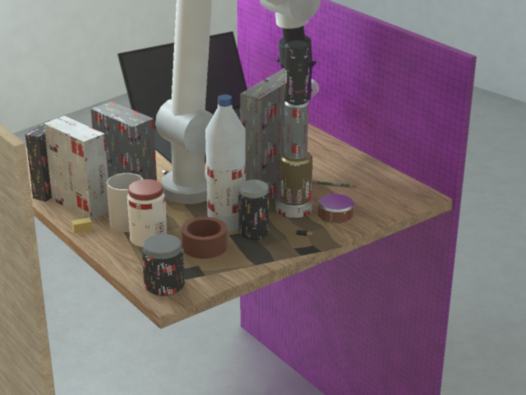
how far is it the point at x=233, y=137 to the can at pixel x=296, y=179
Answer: Roughly 0.20 metres in a straight line.
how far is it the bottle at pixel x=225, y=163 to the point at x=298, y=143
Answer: Roughly 0.18 metres in a straight line.
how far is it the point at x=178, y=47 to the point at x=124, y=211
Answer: Roughly 0.39 metres in a straight line.
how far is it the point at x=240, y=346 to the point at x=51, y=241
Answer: Roughly 1.02 metres in a straight line.
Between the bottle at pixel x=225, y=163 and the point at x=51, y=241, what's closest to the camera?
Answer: The bottle at pixel x=225, y=163 is the nearer one.
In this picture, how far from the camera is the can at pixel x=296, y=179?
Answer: That's 2.32 metres.
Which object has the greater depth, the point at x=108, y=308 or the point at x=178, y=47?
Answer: It would be the point at x=108, y=308.
